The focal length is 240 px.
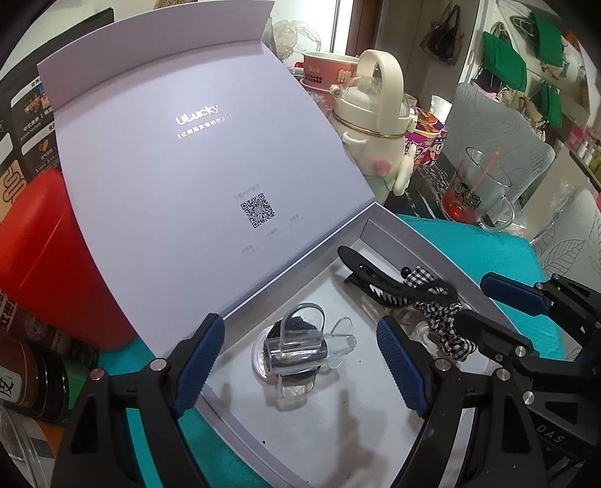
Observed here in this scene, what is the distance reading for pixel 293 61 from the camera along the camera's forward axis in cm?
41.0

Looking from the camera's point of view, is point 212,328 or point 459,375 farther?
point 212,328

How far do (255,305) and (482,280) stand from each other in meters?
0.164

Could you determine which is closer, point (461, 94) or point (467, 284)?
point (467, 284)

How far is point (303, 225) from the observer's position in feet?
0.556

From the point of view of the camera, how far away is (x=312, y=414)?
147 millimetres

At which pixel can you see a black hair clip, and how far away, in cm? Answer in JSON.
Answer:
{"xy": [376, 274], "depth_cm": 18.7}

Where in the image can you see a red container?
(51, 262)

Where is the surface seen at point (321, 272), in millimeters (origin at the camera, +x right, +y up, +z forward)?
(20, -27, 222)

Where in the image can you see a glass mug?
(475, 190)

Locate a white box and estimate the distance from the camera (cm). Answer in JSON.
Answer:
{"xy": [380, 224], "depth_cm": 22.1}

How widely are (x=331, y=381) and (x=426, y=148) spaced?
0.340 m

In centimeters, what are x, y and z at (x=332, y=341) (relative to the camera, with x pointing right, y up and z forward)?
(2.1, -6.3, 14.2)

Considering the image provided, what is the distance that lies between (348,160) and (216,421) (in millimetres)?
227

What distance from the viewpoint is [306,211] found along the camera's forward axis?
172 mm

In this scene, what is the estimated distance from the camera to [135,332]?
16.4 centimetres

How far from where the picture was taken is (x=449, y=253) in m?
0.248

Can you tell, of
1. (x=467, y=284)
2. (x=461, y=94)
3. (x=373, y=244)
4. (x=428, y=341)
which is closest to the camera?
(x=428, y=341)

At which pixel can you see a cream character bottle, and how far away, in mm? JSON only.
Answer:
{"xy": [372, 121], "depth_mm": 185}

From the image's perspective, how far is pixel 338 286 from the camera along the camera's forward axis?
21.7 cm

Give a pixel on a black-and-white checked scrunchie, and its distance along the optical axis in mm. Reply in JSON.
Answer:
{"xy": [444, 320], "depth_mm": 147}

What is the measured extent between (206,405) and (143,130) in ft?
0.621

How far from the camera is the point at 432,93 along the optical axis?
152.7cm
